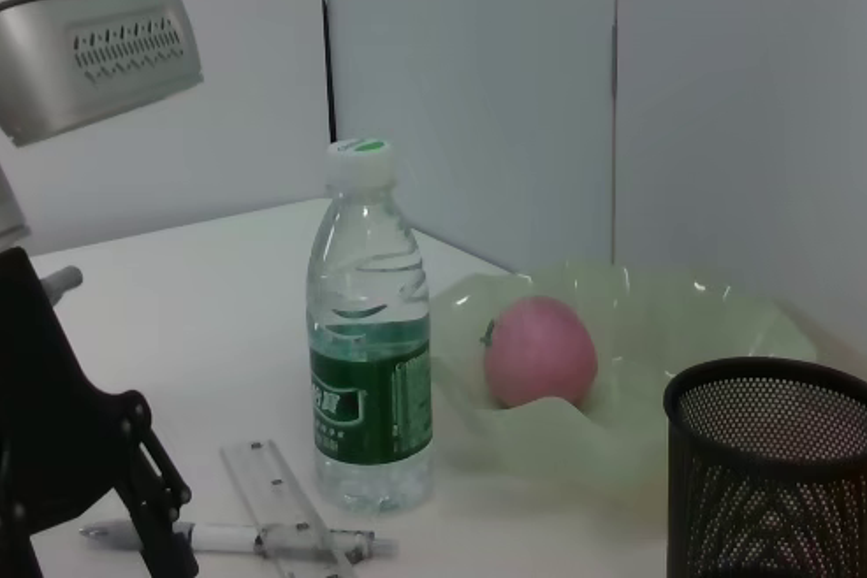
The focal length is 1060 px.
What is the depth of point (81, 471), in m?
0.367
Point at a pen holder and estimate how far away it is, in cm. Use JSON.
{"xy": [801, 506], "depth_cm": 36.4}
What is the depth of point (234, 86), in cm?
99.3
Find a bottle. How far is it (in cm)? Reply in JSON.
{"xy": [366, 283], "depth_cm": 49.5}
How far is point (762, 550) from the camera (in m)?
0.373
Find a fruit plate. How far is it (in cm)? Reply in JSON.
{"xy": [656, 324], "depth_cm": 66.0}
